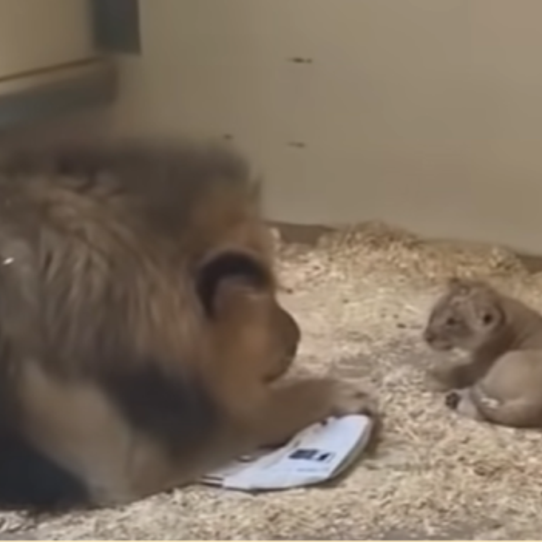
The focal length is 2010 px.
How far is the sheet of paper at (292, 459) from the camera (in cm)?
225.2
